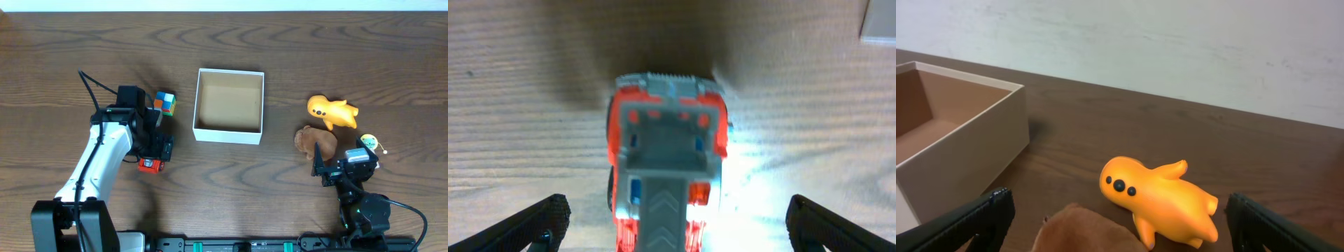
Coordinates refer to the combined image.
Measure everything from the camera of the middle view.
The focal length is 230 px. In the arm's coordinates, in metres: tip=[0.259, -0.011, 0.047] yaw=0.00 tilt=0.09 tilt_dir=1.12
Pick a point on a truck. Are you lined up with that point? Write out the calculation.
Truck: at (667, 154)
Going straight down, the gripper lands at: (671, 207)
Gap right in the picture ≈ -0.001 m
Gap up in the picture ≈ 0.022 m
Picture right, in the arm's axes = (cos(yaw), sin(yaw)) = (cos(0.00), sin(0.00)) = (1.000, 0.000)
Picture up, in the arm's axes = (-sin(yaw), cos(yaw)) = (0.000, 1.000)
Move = gap right × picture right + gap up × picture up = -0.001 × (1.000, 0.000) + 0.022 × (0.000, 1.000) = (-0.001, 0.022) m
Goal = tip + move = (0.259, -0.011) + (-0.001, 0.022) = (0.258, 0.011) m
Length of the move = √((-0.001)² + 0.022²) = 0.022 m
Lined up (within 0.02 m)? 0.022 ≥ 0.02, so no
